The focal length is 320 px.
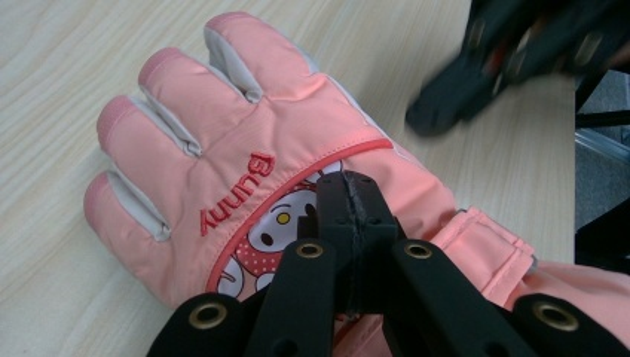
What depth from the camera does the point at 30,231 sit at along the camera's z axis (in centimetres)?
14.9

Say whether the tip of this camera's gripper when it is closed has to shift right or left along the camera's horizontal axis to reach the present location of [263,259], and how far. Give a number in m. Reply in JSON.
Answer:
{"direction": "left", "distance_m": 0.026}

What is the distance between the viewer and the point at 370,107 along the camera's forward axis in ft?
0.729

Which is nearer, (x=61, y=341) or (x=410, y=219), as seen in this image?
(x=410, y=219)

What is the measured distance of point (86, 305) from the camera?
14.0 centimetres

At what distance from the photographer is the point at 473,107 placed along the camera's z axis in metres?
0.141

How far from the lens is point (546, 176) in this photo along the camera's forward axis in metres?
0.224

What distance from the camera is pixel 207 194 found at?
0.368ft

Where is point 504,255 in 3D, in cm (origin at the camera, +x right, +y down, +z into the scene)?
(5.2, 2.1, 8.8)

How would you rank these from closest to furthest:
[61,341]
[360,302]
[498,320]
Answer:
1. [498,320]
2. [360,302]
3. [61,341]

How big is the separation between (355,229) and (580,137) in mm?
1616

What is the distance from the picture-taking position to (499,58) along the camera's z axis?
0.137m

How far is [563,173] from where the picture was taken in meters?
0.228

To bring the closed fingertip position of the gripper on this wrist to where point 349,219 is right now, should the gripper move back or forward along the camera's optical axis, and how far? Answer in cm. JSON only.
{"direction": "back", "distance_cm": 3.0}

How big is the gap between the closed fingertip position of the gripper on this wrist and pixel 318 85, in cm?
4.5

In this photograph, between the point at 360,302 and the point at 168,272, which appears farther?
the point at 168,272

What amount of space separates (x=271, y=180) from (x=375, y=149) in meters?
0.039

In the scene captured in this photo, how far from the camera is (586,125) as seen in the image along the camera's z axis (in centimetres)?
127.3

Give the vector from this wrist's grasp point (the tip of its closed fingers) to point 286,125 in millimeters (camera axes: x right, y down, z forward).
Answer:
(-20, -26, -3)

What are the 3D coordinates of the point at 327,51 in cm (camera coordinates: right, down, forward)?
(0.9, -9.4, 23.9)

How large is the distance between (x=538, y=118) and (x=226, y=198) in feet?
0.828

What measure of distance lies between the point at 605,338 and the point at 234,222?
0.090 metres

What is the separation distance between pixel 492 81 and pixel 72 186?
204mm

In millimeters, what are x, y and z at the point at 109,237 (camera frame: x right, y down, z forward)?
(-84, 24, 131)

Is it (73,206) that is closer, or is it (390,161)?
(390,161)

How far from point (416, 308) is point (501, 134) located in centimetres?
21.5

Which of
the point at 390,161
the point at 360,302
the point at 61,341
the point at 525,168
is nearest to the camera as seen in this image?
the point at 360,302
